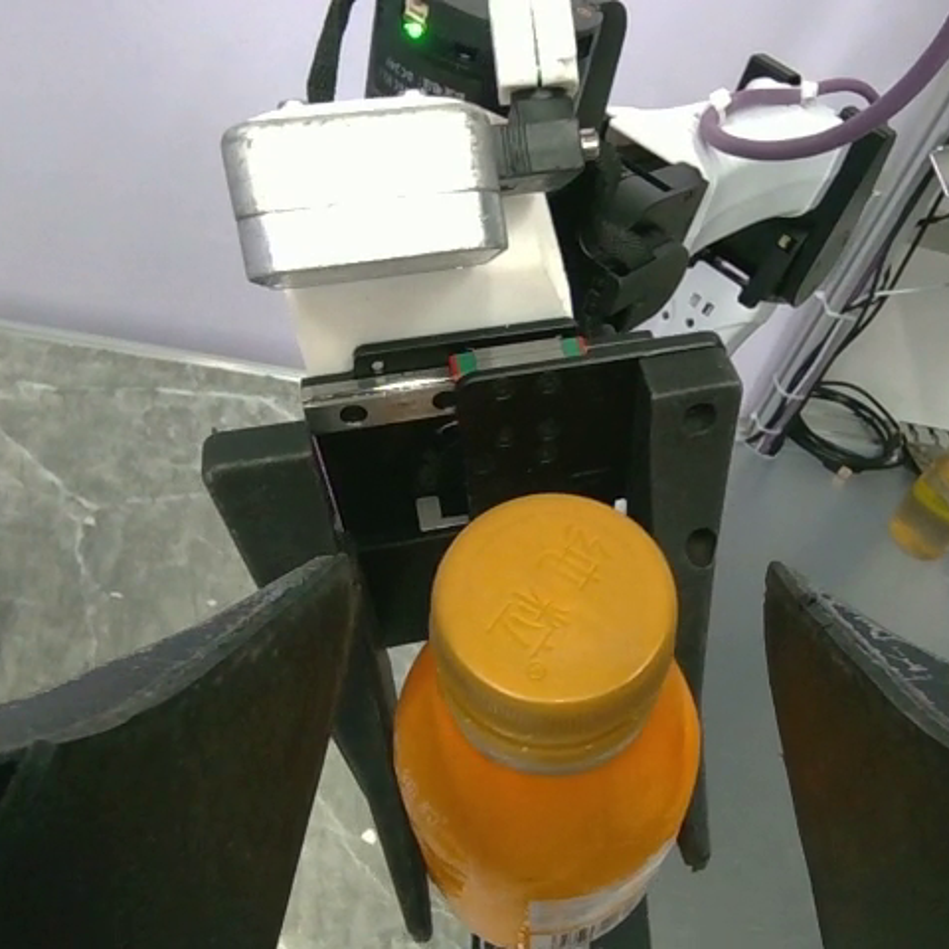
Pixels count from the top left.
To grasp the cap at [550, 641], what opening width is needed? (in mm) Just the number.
37
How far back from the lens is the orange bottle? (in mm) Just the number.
126
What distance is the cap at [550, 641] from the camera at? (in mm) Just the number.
131
